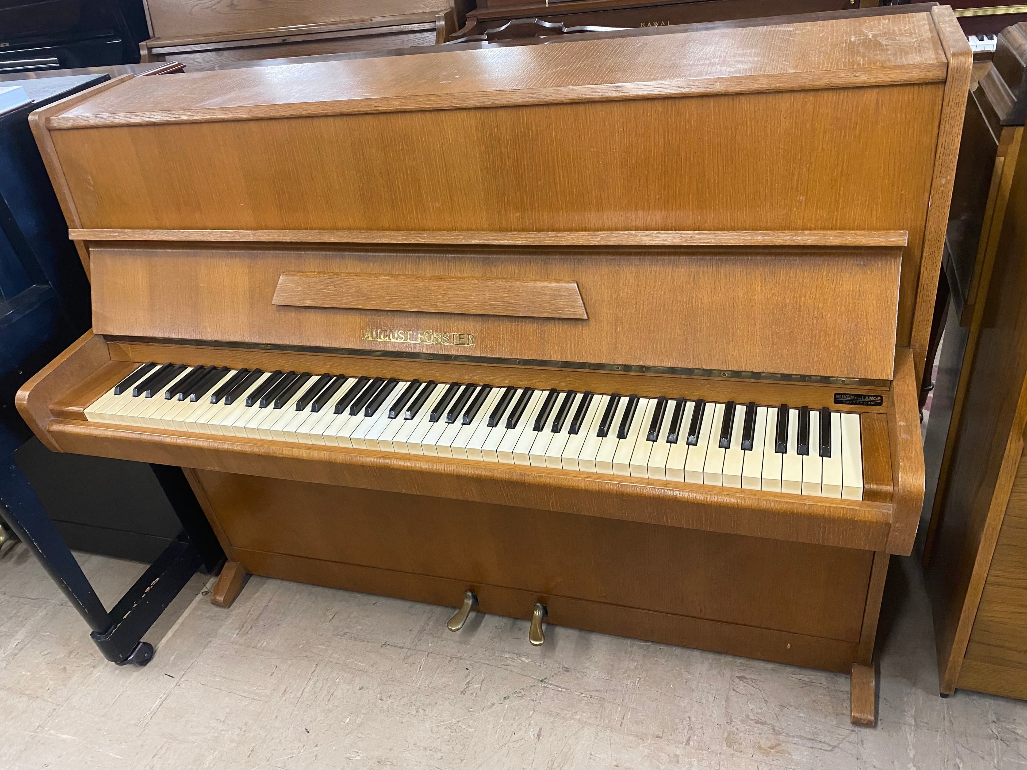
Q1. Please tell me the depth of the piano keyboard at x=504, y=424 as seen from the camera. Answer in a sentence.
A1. Its depth is about 1.40 m.

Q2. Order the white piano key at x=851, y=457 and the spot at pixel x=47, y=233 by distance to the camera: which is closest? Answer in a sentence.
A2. That's the white piano key at x=851, y=457.

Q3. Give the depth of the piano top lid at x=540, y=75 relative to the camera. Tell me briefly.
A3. Roughly 1.39 m.

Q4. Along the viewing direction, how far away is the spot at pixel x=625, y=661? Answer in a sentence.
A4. It's 1.73 m away.

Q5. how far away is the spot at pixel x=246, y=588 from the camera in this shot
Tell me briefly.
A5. Approximately 2.01 m.

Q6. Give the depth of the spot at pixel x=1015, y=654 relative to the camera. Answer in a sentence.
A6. I'd estimate 1.49 m.

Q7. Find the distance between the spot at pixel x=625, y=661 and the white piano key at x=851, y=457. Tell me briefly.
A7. Roughly 0.67 m.

